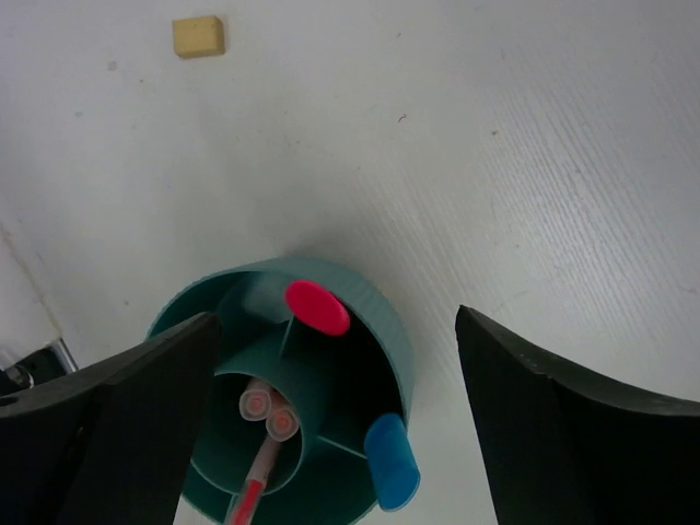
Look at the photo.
The range from the camera to the spot at pixel (167, 65) is 31cm.
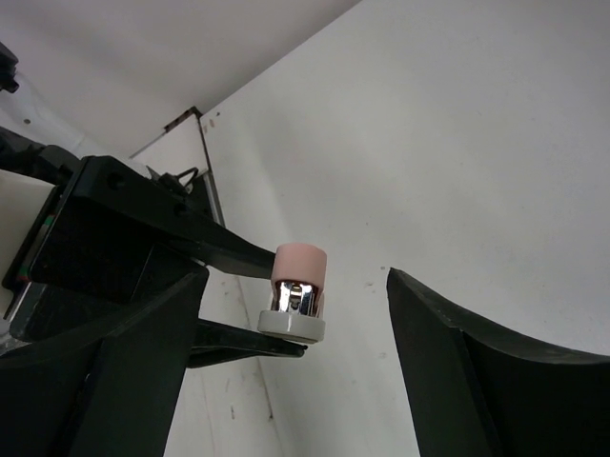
The range from the camera to the spot at pixel (162, 373) is 11cm.
